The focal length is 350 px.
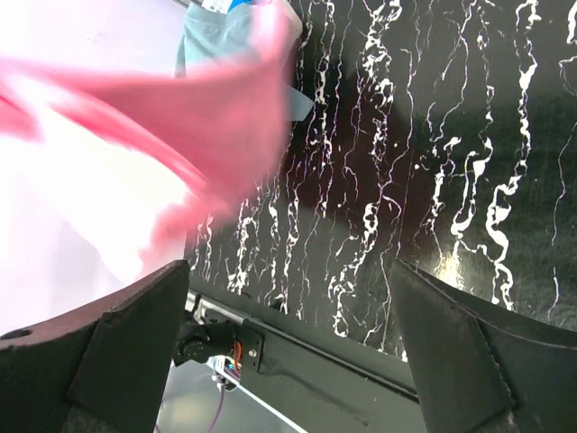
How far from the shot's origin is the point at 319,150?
61.1 centimetres

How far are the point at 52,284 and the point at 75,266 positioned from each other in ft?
0.182

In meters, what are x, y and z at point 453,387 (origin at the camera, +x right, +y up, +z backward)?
(0.043, -0.044, -0.092)

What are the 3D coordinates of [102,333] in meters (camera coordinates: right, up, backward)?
(-0.044, -0.026, -0.082)

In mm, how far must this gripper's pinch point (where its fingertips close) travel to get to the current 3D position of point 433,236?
350

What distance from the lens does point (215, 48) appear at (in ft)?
2.096

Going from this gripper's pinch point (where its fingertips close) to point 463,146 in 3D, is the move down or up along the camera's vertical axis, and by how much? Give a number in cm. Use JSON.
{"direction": "up", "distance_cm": 11.1}

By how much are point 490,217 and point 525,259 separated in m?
0.057

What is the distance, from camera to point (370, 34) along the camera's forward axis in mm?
563

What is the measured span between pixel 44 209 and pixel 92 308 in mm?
790

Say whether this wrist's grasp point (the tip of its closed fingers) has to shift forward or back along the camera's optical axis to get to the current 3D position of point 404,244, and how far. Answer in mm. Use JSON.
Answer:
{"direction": "forward", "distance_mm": 327}

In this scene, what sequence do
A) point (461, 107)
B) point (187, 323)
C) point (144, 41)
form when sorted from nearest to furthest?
1. point (461, 107)
2. point (187, 323)
3. point (144, 41)

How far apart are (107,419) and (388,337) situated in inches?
17.43

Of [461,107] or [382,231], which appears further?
[382,231]

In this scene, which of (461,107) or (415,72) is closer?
(461,107)

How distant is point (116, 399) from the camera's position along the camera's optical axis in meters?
0.088

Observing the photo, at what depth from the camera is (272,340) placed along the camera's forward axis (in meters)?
0.629

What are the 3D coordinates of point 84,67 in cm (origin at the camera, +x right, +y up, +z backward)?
(-45.0, 33.1, -75.5)

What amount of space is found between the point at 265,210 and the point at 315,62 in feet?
0.953

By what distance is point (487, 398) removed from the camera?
2.99 inches

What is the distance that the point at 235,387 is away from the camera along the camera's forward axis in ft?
2.251

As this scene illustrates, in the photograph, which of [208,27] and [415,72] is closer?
[415,72]

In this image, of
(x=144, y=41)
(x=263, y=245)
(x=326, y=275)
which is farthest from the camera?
(x=144, y=41)

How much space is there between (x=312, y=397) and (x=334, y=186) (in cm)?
33.6

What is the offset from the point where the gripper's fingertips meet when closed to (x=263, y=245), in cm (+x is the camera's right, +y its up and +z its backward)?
(-5.3, -3.0, -53.3)

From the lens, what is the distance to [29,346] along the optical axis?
6.0 centimetres

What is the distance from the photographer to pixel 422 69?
489 millimetres
